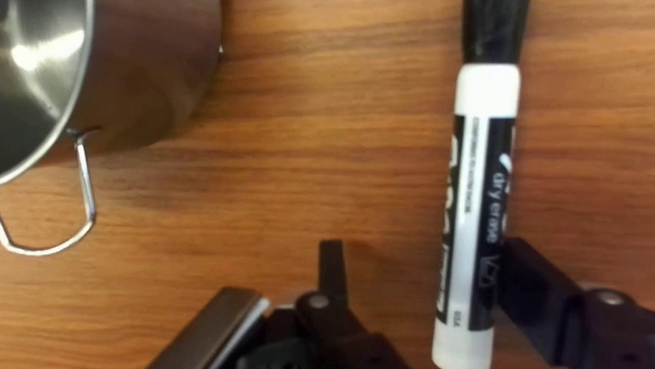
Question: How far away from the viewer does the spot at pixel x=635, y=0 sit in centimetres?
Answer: 16.3

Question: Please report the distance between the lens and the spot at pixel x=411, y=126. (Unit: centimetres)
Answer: 18.7

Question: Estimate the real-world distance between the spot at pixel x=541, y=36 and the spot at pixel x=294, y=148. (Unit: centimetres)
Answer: 9.3

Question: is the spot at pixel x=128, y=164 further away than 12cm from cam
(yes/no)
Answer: Yes

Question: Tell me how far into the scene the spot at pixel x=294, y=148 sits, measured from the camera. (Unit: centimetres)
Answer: 20.0

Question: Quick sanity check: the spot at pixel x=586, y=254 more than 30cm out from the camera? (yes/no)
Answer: No

